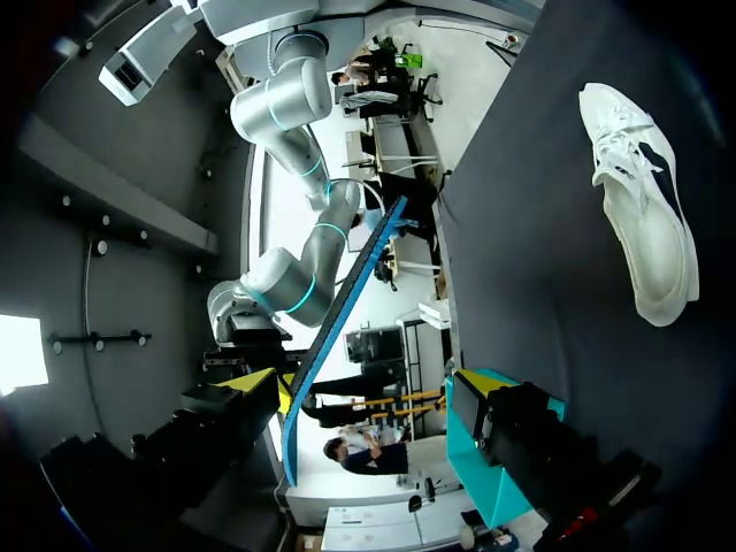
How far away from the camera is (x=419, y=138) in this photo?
10.740 feet

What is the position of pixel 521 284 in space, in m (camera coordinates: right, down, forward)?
(0.346, 0.006, 0.462)

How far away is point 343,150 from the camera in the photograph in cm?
347.2

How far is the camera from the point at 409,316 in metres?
3.111

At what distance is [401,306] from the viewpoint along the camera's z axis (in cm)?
312.1

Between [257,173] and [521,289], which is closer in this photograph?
[521,289]

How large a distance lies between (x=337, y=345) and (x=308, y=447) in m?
1.756

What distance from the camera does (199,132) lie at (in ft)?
8.101

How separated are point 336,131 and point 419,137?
1385mm

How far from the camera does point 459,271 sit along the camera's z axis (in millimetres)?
827

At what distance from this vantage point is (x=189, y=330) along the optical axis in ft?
7.877

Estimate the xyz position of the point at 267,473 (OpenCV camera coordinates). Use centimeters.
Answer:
(-143.7, 278.7, 250.1)

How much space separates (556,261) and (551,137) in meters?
0.224

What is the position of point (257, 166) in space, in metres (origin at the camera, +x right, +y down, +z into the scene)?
(-1.617, -1.717, 3.054)

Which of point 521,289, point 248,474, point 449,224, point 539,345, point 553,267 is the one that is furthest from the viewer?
point 248,474

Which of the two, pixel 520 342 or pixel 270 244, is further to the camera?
pixel 270 244

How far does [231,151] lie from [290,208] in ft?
4.916

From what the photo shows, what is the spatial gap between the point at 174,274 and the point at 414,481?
398.4 centimetres

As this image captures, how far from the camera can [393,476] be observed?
267.5 cm

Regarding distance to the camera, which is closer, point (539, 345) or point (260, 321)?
point (260, 321)

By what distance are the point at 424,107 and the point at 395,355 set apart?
10.468 feet

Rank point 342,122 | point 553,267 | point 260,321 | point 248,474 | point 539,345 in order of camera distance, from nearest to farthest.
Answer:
point 260,321 → point 553,267 → point 539,345 → point 248,474 → point 342,122

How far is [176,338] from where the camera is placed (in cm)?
212.6
